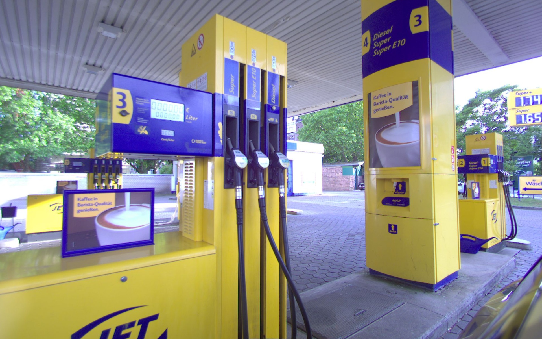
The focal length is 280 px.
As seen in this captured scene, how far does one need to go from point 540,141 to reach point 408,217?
59747mm

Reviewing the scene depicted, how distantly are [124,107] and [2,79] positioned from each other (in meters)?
12.0

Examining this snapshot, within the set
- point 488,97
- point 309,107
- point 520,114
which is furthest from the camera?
point 488,97

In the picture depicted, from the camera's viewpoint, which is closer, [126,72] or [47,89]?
[126,72]

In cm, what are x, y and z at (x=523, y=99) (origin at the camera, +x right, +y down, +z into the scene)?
(1502, -373, 1641)

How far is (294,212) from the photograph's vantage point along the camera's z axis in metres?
11.2

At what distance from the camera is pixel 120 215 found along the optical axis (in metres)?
7.47

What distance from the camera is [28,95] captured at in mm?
29354

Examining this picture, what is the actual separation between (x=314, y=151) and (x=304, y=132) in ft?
55.3

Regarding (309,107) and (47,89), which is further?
(309,107)

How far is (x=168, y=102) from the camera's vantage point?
1268 mm

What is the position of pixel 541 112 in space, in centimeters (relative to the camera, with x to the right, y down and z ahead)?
(1566, -295, 1599)

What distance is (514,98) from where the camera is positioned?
1662 cm

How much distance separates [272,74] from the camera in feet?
5.40

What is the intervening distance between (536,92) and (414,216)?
12.4 metres

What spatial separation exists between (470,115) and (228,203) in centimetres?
2083

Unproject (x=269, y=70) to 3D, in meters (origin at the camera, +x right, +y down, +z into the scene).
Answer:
(0.01, -0.53, 1.63)

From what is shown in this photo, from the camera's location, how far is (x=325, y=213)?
37.5 ft

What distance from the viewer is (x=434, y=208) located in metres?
15.3

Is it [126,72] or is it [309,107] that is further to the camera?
[309,107]

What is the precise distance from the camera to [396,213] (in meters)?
12.0

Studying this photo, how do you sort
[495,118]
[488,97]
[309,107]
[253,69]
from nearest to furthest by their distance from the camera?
[253,69] → [309,107] → [488,97] → [495,118]

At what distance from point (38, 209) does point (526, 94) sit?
913 inches
